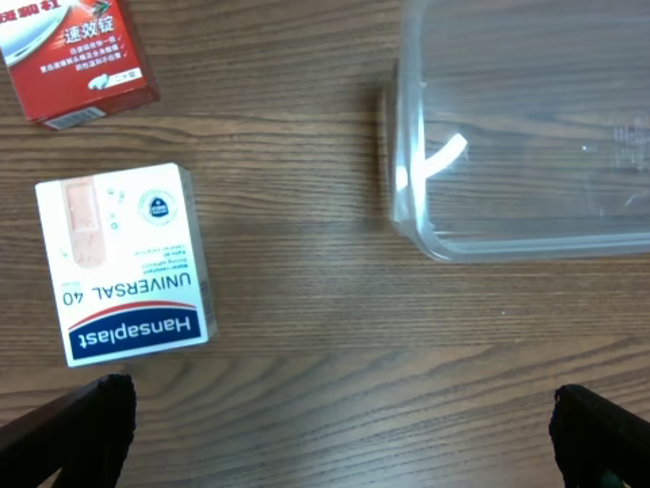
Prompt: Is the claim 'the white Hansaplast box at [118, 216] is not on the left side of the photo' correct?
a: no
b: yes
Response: a

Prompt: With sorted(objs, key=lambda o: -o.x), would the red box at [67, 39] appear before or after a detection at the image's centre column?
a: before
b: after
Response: b

